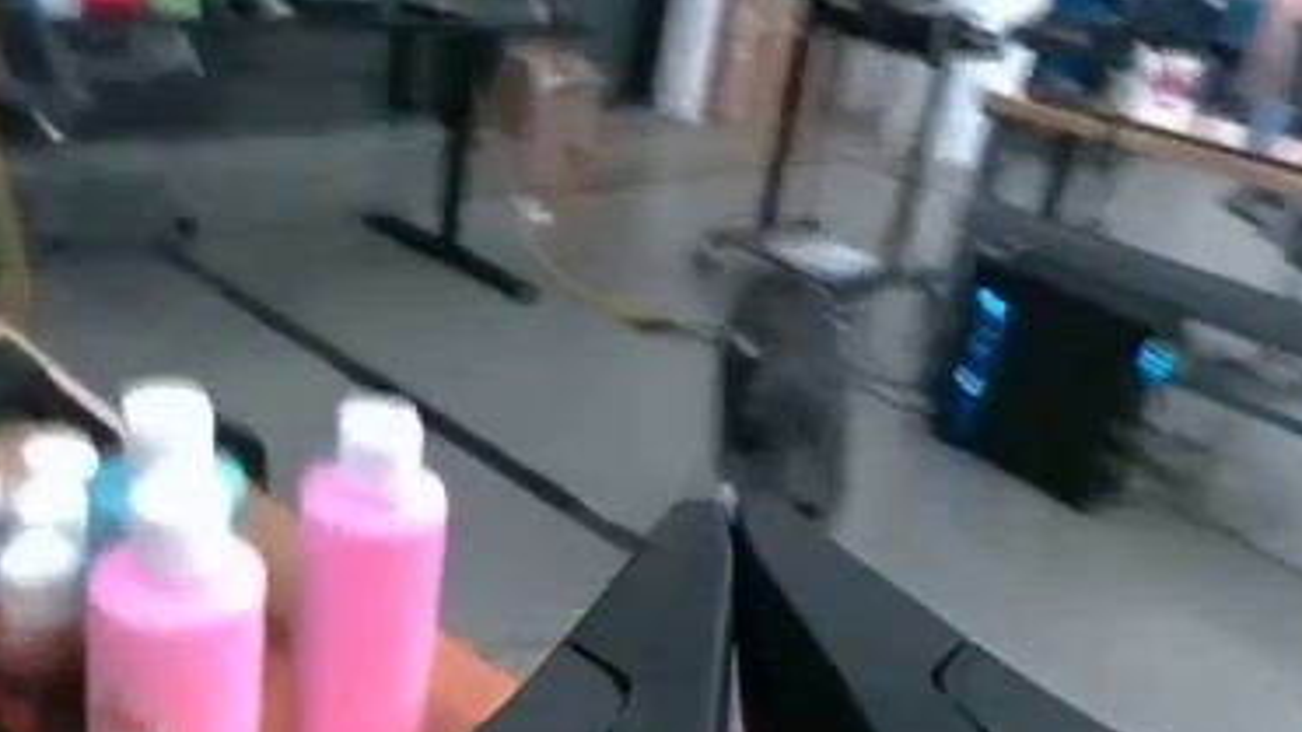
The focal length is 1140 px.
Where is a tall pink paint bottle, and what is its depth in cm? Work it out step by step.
Location: (376, 499)
Edge pixels: (301, 586), (437, 593)
Span in pixels = √((437 − 301)² + (593 − 586)²) = 136 px
True span ≈ 4.6 cm
Distance = focal length × true span ÷ span in pixels = 1140 × 4.6 ÷ 136 = 38.6 cm
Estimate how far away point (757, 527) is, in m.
0.096
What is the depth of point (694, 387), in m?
2.873
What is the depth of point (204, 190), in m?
3.550
